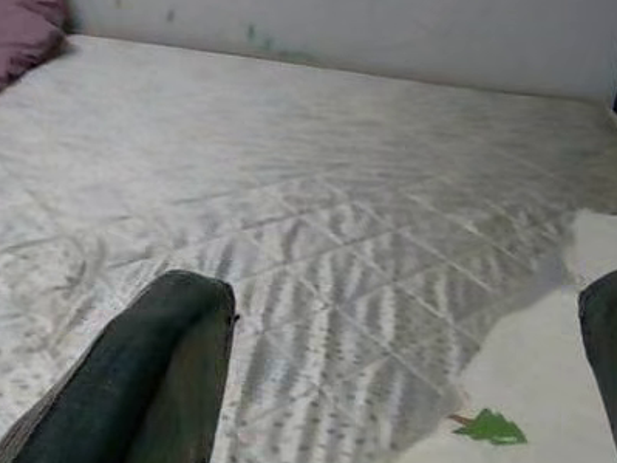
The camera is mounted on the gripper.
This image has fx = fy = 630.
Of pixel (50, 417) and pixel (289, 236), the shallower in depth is pixel (50, 417).
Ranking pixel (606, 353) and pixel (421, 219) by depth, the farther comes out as pixel (421, 219).
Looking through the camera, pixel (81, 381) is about 6.9 cm away.
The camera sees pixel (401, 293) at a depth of 76.1 cm.
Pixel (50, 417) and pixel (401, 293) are 71.2 cm apart.
